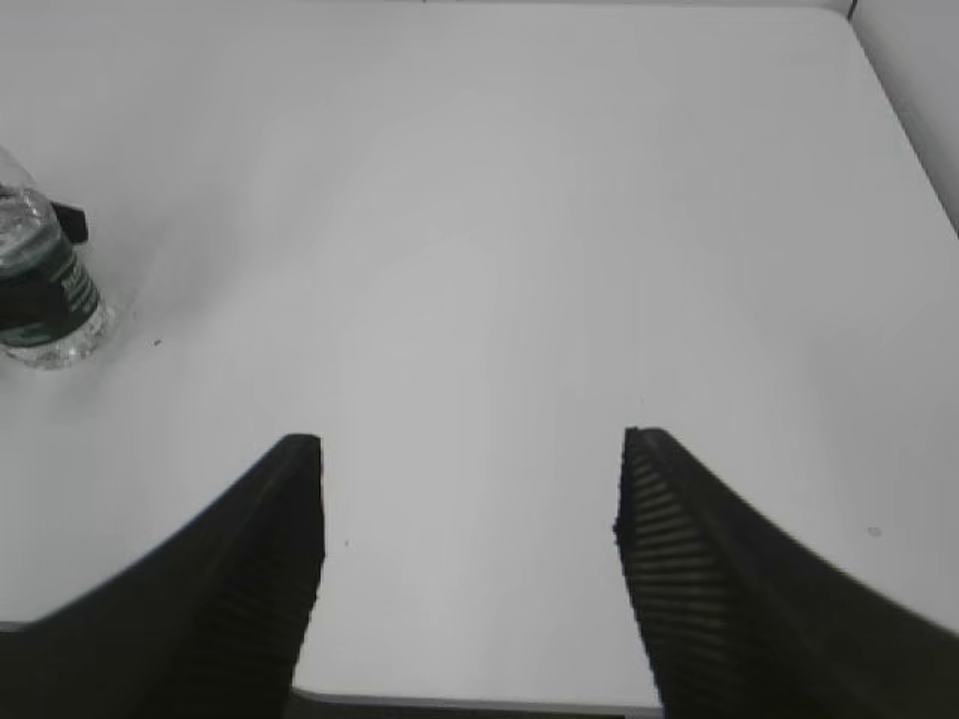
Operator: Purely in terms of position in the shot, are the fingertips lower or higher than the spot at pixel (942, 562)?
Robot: Higher
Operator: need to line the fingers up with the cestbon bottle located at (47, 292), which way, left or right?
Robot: Left
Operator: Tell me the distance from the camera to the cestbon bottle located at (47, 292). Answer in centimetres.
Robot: 38.5 cm
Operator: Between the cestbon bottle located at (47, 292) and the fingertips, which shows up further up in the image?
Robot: The cestbon bottle located at (47, 292)
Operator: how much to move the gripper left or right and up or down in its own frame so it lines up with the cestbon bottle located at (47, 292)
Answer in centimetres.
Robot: Left 21.8 cm, down 6.7 cm
